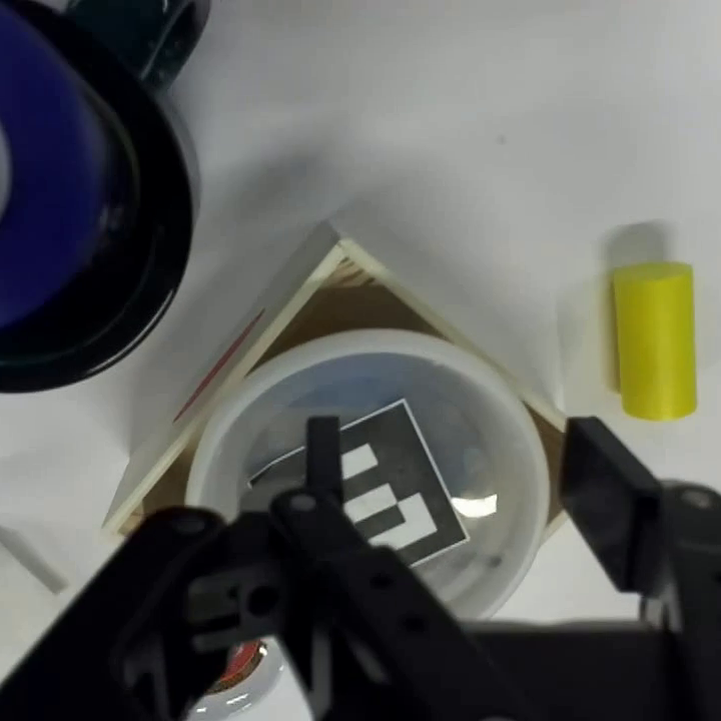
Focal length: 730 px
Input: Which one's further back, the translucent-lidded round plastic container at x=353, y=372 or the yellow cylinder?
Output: The yellow cylinder.
